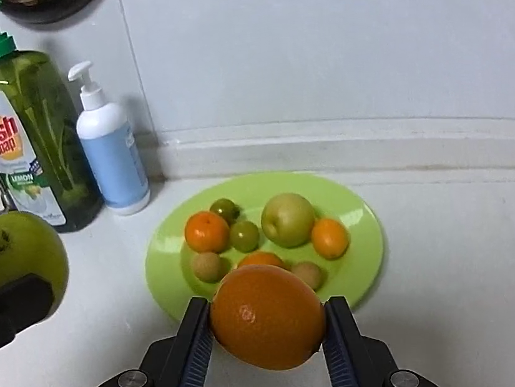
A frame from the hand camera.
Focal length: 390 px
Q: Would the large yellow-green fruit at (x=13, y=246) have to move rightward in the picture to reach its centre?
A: yes
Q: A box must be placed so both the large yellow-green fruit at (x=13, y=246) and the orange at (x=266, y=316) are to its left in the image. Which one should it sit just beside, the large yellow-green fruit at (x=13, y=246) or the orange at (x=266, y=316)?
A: the orange
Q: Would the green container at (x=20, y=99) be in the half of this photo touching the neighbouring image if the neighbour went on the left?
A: yes
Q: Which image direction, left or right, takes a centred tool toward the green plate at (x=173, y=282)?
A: left
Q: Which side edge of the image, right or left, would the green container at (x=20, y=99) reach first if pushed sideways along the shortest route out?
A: left
